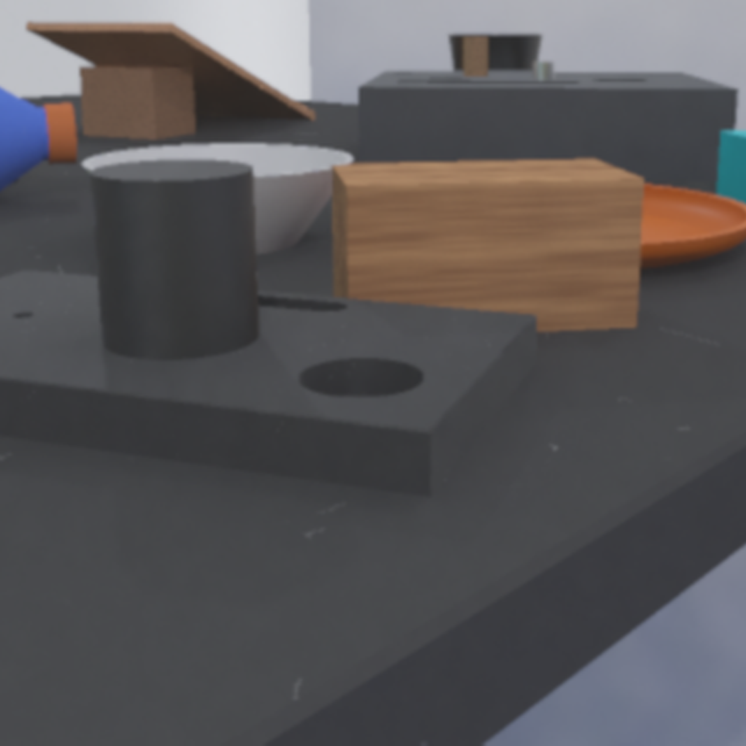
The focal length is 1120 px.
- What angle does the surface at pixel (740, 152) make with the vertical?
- 0 deg
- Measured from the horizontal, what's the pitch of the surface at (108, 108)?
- 90 deg
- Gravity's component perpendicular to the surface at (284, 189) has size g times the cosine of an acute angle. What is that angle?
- 59 deg
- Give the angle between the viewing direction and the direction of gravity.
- 72 deg
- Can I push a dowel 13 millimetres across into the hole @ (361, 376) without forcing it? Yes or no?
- yes
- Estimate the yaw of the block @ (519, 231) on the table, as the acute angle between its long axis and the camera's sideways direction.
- 7 deg
